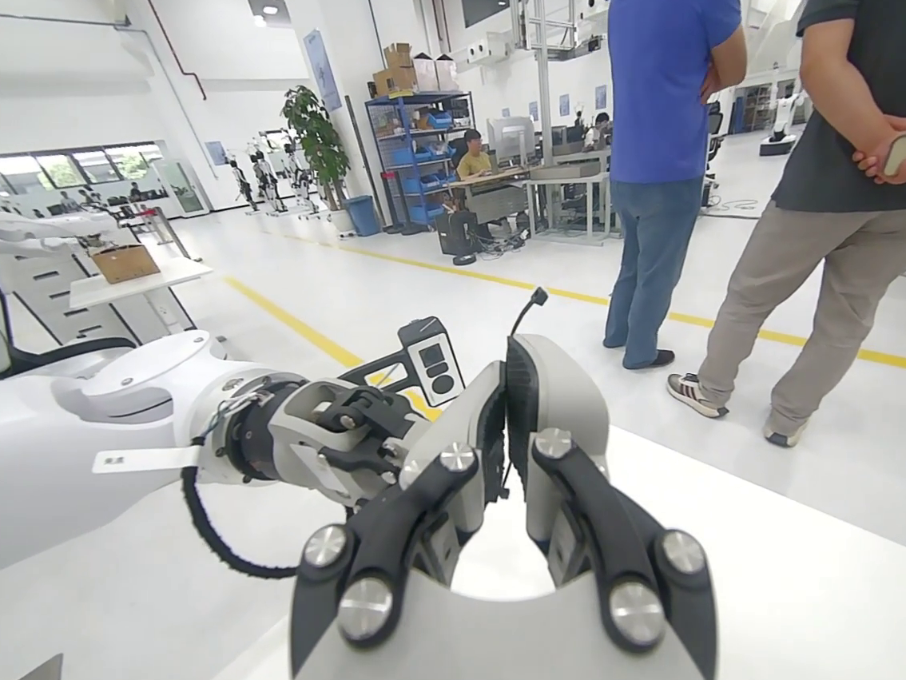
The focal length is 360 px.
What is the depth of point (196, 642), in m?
1.029
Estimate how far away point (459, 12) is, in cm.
551.6
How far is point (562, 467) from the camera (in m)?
0.081
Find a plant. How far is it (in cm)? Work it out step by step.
Position in the image: (304, 113)
Edges: (305, 154), (339, 136)
Apparent size = √((339 − 305)² + (154 − 136)²) = 38 px
Actual size ≈ 51.6 cm
Depth = focal length × actual size / apparent size = 360 × 51.6 / 38 = 488.8 cm
